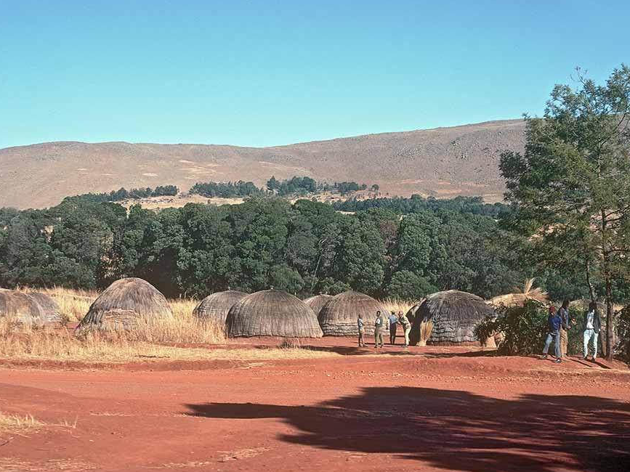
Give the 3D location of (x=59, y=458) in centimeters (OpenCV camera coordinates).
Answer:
(-314, 275, 971)

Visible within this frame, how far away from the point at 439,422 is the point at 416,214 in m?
43.0

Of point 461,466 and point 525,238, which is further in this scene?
point 525,238

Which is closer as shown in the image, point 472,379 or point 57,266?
point 472,379

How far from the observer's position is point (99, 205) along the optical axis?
61826 millimetres

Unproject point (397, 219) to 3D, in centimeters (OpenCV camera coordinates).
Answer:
(594, -118, 5689)

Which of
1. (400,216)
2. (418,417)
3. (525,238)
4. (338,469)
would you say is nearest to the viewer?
(338,469)

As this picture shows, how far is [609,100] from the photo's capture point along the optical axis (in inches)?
885

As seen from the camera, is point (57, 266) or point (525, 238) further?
point (57, 266)

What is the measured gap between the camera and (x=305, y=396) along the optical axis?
16.4 metres

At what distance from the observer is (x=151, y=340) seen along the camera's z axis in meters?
28.1

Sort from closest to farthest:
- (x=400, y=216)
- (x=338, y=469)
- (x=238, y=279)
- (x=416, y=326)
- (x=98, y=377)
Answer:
(x=338, y=469) < (x=98, y=377) < (x=416, y=326) < (x=238, y=279) < (x=400, y=216)

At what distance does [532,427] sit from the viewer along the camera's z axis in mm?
12101

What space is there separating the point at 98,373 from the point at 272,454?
11.4 m

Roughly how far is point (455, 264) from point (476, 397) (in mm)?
34585

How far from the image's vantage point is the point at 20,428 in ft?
36.6

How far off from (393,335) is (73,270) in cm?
3012

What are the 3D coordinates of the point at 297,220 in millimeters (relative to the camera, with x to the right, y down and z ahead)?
(-1188, -1063, 53560)

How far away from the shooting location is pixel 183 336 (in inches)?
1142

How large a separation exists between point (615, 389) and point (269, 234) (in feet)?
117

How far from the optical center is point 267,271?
167 ft

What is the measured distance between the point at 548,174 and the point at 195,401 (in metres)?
12.4

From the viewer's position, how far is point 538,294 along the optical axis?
4222cm
